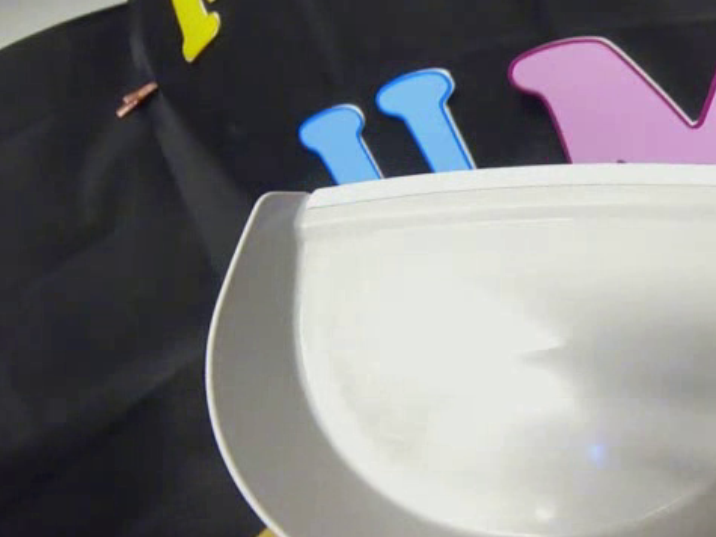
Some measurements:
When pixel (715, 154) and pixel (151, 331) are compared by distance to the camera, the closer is pixel (715, 154).
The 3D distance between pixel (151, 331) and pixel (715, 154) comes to 992 millimetres.
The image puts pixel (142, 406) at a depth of 991 millimetres.
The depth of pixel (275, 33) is 713 millimetres.
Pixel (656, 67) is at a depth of 367 millimetres.
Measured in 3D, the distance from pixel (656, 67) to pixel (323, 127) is 531 millimetres.
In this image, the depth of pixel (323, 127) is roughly 781 millimetres.
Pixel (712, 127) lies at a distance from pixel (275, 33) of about 663 millimetres.
